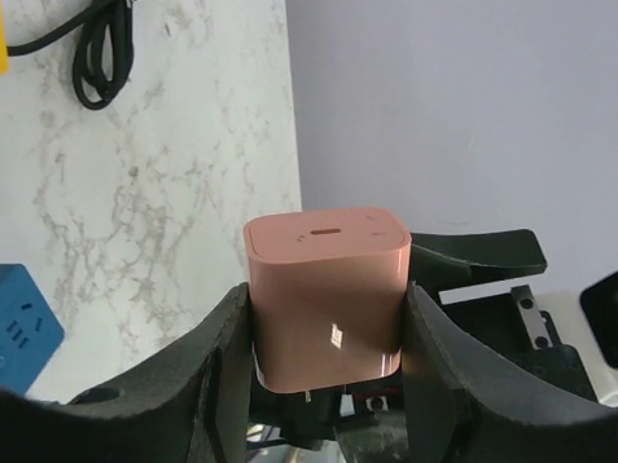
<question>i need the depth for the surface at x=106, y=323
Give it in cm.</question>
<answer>45.5 centimetres</answer>
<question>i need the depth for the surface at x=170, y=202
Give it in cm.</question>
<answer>52.6 centimetres</answer>
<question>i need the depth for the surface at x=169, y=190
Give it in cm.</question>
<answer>52.3 centimetres</answer>
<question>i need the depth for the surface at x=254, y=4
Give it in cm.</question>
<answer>66.1 centimetres</answer>
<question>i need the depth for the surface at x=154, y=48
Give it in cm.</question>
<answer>49.5 centimetres</answer>
